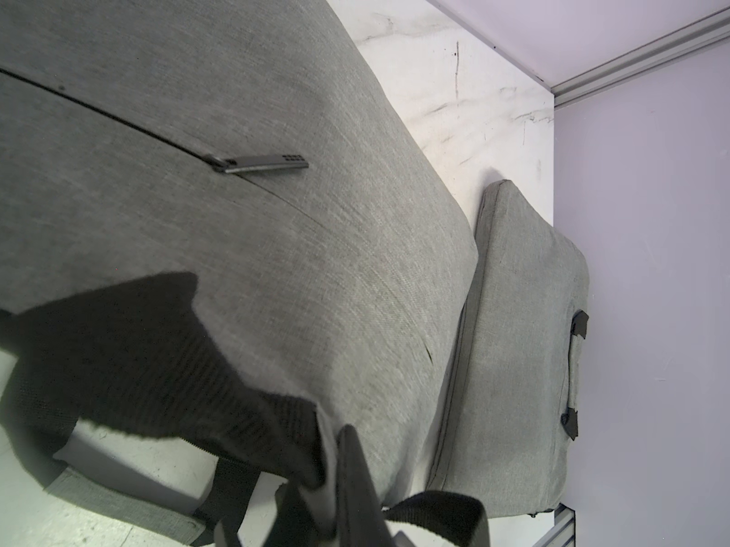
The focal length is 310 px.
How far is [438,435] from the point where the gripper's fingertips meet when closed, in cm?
32.5

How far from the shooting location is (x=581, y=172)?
597 millimetres

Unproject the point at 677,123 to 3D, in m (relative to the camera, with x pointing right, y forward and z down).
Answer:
(0.473, 0.515, -0.215)

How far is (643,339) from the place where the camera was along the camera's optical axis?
531 millimetres

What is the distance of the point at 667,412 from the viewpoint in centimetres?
51.0

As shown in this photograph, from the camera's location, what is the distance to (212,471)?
219 millimetres

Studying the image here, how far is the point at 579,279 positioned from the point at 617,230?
100 millimetres

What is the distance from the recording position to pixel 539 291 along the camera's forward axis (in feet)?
1.50

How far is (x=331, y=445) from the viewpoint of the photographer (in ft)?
0.27

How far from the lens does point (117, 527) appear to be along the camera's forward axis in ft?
0.60

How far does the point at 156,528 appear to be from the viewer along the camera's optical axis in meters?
0.19

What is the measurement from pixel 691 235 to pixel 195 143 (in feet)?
2.18

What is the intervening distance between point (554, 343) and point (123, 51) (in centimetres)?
56.0

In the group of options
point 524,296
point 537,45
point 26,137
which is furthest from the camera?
point 537,45

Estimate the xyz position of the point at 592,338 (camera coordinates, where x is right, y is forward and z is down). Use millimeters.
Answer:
(391, 575, 105)

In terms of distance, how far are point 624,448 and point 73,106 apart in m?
0.76

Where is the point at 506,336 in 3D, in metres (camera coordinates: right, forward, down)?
(0.174, 0.403, 0.074)

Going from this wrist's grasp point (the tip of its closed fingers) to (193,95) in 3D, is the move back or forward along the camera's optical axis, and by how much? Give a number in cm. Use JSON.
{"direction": "forward", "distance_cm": 4.9}

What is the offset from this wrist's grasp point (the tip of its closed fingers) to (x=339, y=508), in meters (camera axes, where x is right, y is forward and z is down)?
(0.004, -0.030, -0.002)

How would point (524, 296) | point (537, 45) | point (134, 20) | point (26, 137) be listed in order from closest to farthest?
point (26, 137), point (134, 20), point (524, 296), point (537, 45)

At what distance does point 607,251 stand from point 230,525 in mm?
652

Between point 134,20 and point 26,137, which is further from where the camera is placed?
point 134,20

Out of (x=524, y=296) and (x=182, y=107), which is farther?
(x=524, y=296)

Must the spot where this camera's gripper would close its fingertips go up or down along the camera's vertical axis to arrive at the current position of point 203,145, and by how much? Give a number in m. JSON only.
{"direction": "up", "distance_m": 0.107}

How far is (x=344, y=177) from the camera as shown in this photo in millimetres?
182

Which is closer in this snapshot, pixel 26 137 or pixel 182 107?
pixel 26 137

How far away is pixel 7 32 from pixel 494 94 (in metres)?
0.51
